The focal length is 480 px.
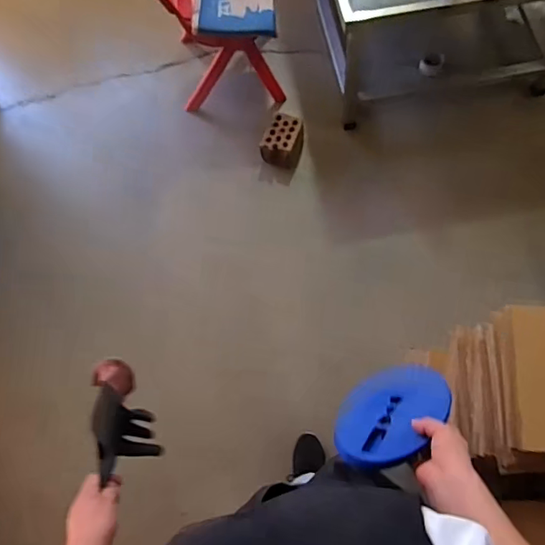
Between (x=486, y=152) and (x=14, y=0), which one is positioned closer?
(x=486, y=152)

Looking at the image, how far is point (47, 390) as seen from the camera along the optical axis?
76.56 inches

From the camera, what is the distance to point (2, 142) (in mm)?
1920

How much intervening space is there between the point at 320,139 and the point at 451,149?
0.51 m

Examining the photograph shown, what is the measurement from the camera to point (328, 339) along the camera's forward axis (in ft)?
6.48

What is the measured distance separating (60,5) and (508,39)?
1.63 metres

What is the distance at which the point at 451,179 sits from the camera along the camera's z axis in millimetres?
1808

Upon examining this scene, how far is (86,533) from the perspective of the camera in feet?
1.85

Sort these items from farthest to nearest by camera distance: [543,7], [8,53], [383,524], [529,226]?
1. [8,53]
2. [543,7]
3. [529,226]
4. [383,524]

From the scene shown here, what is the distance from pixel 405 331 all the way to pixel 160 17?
150.3cm

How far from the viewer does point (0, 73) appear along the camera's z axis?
196.0cm

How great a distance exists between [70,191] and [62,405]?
835 mm

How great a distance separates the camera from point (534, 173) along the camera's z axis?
163.0 centimetres

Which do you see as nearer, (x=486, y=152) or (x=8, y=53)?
(x=486, y=152)

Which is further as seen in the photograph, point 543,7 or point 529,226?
point 543,7

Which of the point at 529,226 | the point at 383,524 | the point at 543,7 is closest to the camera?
the point at 383,524

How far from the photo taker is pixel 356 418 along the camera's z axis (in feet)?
2.24

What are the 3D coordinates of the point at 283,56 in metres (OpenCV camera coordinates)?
(0.055, -0.819, 1.971)

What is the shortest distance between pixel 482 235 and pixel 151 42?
1437 mm

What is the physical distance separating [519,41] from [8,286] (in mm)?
2024

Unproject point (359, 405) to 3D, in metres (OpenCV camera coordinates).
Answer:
(0.131, 0.201, 0.697)

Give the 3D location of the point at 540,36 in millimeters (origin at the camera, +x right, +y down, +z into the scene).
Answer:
(999, -865, 1803)

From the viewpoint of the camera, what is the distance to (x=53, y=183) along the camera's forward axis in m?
1.93
